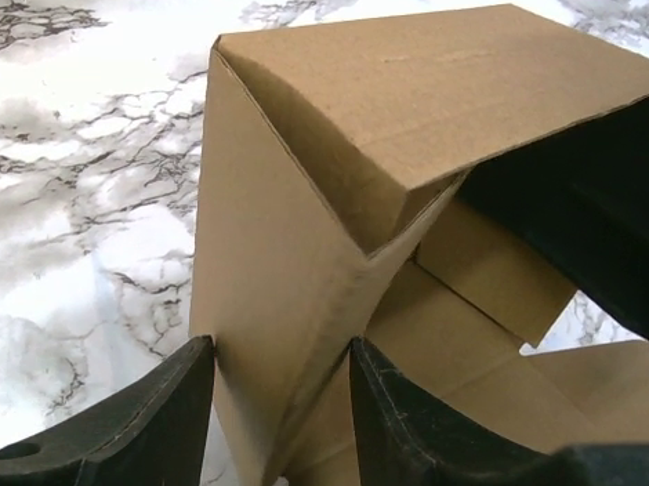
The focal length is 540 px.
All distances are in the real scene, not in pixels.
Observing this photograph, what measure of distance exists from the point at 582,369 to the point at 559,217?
0.201ft

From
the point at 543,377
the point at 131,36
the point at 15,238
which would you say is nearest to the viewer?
the point at 543,377

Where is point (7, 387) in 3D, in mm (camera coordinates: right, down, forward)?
(-118, 54, 192)

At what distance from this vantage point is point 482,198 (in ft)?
0.62

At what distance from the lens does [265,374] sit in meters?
0.14

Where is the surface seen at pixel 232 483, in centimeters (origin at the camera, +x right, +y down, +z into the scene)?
(-3.7, 9.7, 20.9)

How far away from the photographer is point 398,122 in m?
0.10

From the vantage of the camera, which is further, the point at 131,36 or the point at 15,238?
the point at 131,36

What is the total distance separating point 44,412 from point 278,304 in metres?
0.13

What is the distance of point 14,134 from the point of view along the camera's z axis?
23.2cm

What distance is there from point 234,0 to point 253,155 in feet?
0.78

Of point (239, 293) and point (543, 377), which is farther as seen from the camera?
point (543, 377)

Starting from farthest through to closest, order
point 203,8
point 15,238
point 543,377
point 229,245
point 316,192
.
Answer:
1. point 203,8
2. point 15,238
3. point 543,377
4. point 229,245
5. point 316,192

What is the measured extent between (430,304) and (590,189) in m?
0.07

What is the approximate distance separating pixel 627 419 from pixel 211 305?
144mm

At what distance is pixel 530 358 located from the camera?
0.646 ft

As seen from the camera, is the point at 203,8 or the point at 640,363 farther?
the point at 203,8

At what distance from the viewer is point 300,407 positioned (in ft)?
0.46

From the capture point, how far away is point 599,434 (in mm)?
177

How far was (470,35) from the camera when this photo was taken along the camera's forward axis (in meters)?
0.14

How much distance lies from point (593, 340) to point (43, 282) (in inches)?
11.55

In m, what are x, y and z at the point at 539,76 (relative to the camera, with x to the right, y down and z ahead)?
(0.048, -0.037, 0.126)

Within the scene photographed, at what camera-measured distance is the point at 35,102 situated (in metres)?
0.24
